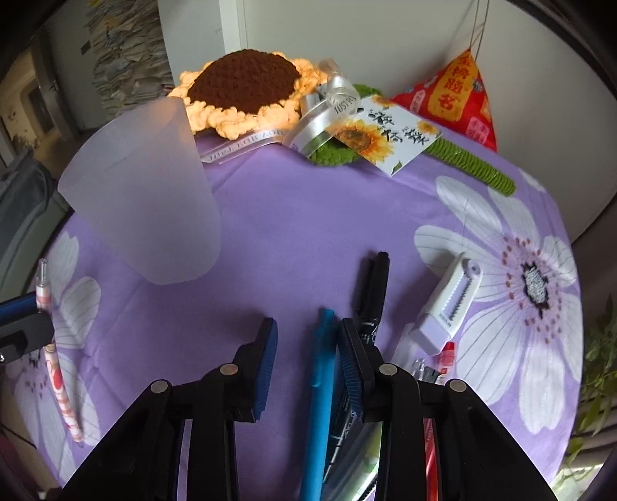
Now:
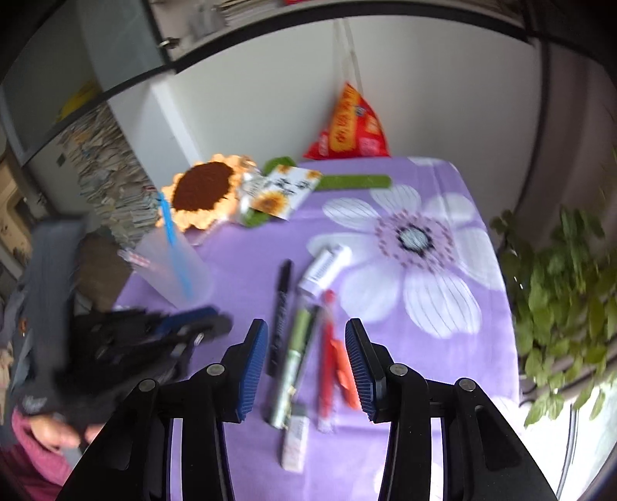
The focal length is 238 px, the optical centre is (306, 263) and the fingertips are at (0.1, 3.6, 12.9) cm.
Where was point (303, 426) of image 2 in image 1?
out of view
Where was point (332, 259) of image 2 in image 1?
[469, 289]
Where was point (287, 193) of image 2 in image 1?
[391, 136]
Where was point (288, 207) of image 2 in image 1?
[392, 156]
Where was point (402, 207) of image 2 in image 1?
[524, 234]
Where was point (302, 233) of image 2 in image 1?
[406, 211]
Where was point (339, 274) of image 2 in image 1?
[466, 314]
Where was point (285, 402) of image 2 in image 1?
out of view
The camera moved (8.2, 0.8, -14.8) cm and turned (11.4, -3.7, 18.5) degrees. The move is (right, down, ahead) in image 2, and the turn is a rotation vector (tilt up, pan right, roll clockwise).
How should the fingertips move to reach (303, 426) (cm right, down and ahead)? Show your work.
Same point in image 1: out of view, so can't triangulate
Depth by eye ≈ 16.5 cm
Right of the camera ≈ -0.3 cm
Down from the camera ≈ 13.7 cm
Offset = (right, down, depth) - fingertips = (-0.3, 13.7, 16.5) - (0.1, 3.6, 12.9) = (-0.4, 10.1, 3.6) cm
Between the fingers? no
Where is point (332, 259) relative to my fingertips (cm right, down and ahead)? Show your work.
Same point in image 1: (469, 289)
Lens distortion: too large to triangulate
Depth by eye ≈ 26.1 cm
Right of the camera = (x - centre x) · depth / focal length = (332 - 306) · 26.1 / 238 = 2.9 cm
Down from the camera = (y - centre y) · depth / focal length = (259 - 263) · 26.1 / 238 = -0.4 cm
Offset = (right, down, depth) - fingertips = (2.9, -0.4, 26.1) - (0.1, 3.6, 12.9) = (2.8, -4.0, 13.2) cm
Between the fingers? no
